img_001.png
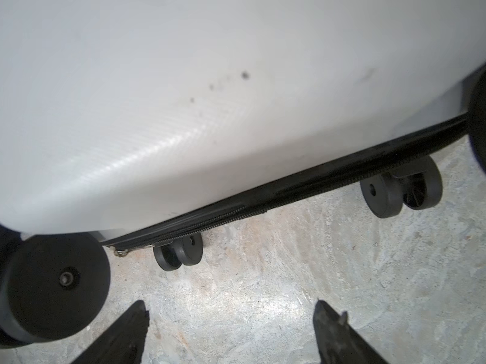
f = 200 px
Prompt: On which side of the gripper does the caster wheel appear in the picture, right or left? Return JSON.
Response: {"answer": "left"}

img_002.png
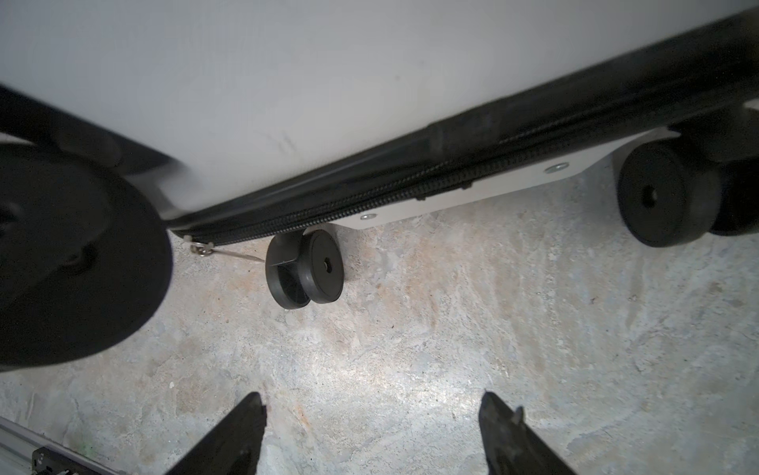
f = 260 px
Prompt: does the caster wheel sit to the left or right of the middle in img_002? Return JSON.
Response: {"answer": "right"}

